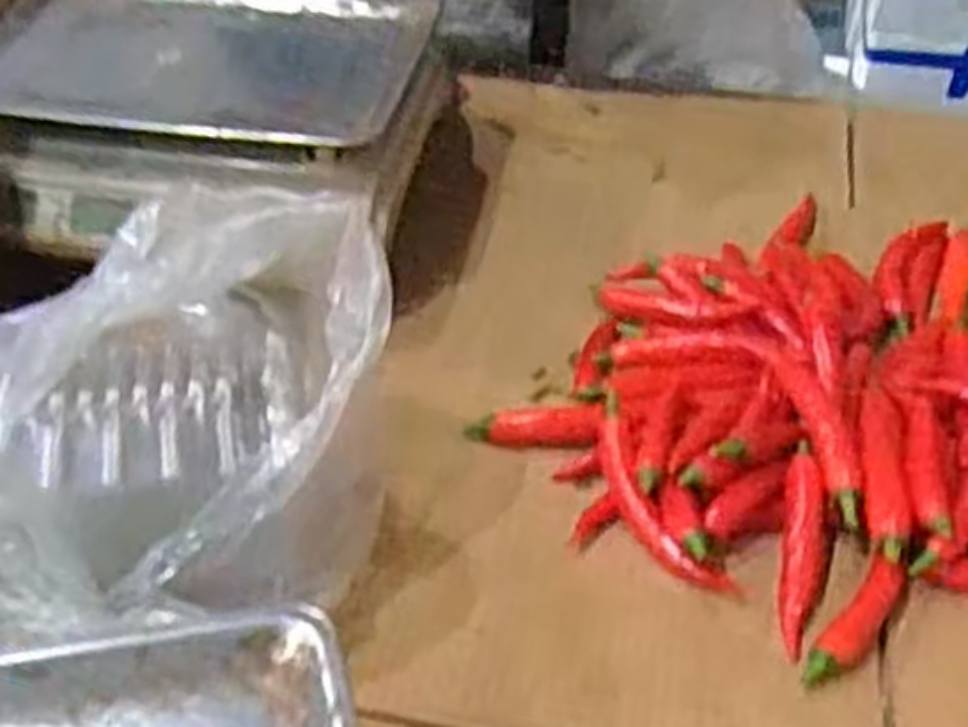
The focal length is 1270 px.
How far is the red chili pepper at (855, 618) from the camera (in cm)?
61.4
